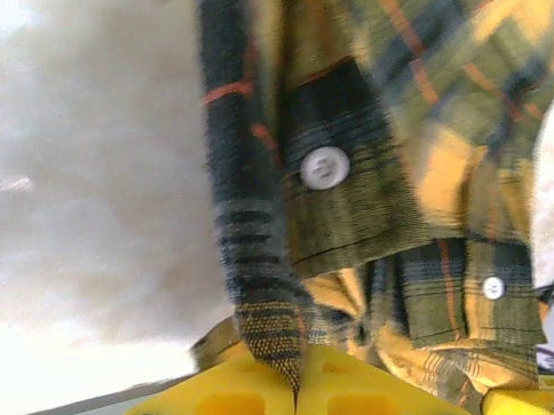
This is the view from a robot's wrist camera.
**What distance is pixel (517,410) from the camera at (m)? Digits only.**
0.237

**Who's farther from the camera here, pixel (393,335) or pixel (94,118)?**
pixel (393,335)

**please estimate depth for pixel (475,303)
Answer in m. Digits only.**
0.244

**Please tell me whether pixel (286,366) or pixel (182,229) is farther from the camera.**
pixel (182,229)

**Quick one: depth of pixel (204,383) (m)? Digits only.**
0.074

